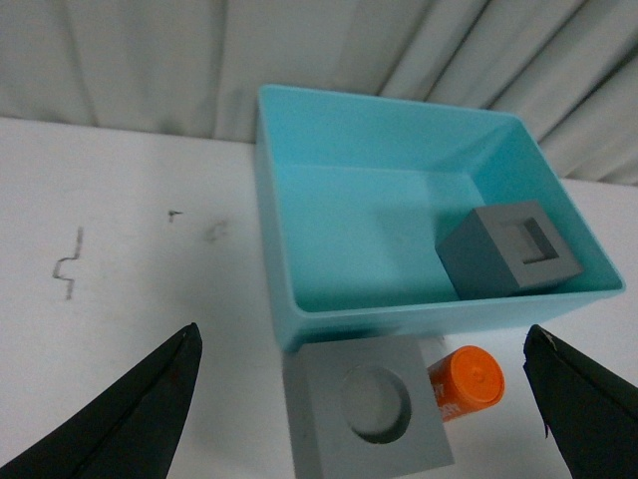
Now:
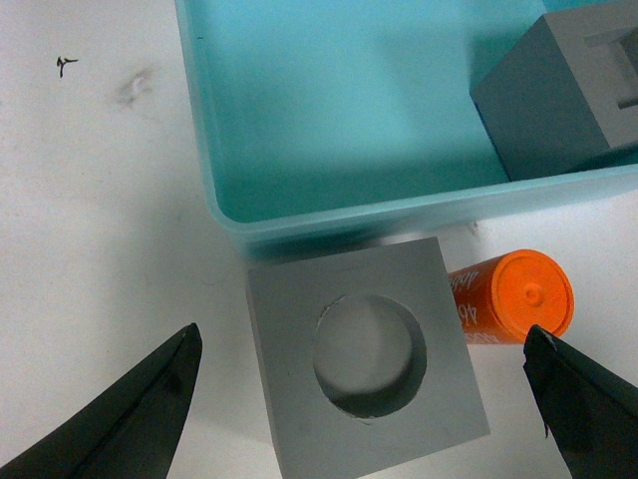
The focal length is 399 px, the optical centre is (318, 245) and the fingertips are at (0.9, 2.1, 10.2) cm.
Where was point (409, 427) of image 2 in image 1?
[401, 453]
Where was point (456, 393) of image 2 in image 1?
[431, 433]
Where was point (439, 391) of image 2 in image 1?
[420, 431]
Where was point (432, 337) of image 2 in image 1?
[414, 396]
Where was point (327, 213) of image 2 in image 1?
[354, 310]
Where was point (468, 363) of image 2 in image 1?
[438, 414]
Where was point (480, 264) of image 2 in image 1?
[444, 357]
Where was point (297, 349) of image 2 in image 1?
[331, 395]
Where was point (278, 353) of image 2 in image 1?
[320, 397]
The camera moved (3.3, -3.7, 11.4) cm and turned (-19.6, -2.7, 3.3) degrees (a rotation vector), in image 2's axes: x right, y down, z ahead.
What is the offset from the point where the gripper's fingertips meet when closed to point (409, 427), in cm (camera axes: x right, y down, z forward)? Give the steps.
In image 1: (401, 453)
Lens distortion: small
Corrected for the turn = (401, 453) rotated by (19.6, 2.7, -3.3) degrees = (418, 297)
Parallax in y = 297 - 427 = -130 px
Pixels from centre = 297 - 245 = 52 px
Depth = (focal length * move down - pixels from centre * move ahead) / parallax = (399 * (-3.7) - 52 * 11.4) / (-130) = (-1476.3 - 592.8) / (-130) = -2069.1 / (-130) = 15.9 cm
Right of the camera = (x - centre x) * depth / focal length = (409 - 318) * 15.9 / 399 = 3.6 cm
Down from the camera = (y - centre y) * depth / focal length = (427 - 245) * 15.9 / 399 = 7.3 cm
From the fingertips = (right, down, depth) - fingertips = (3.6, 7.3, 15.9) - (0.9, 2.1, 10.2) = (2.7, 5.2, 5.7) cm
Would closing now pinch that exact spot? no
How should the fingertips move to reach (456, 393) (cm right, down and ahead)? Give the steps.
In image 1: (431, 433)
Lens distortion: small
Corrected for the turn = (431, 433) rotated by (19.6, 2.7, -3.3) degrees = (447, 279)
Parallax in y = 279 - 393 = -114 px
Pixels from centre = 279 - 245 = 34 px
Depth = (focal length * move down - pixels from centre * move ahead) / parallax = (399 * (-3.7) - 34 * 11.4) / (-114) = (-1476.3 - 387.6) / (-114) = -1863.9 / (-114) = 16.4 cm
Right of the camera = (x - centre x) * depth / focal length = (456 - 318) * 16.4 / 399 = 5.7 cm
Down from the camera = (y - centre y) * depth / focal length = (393 - 245) * 16.4 / 399 = 6.1 cm
From the fingertips = (right, down, depth) - fingertips = (5.7, 6.1, 16.4) - (0.9, 2.1, 10.2) = (4.8, 4.0, 6.2) cm
Would closing now pinch that exact spot? no
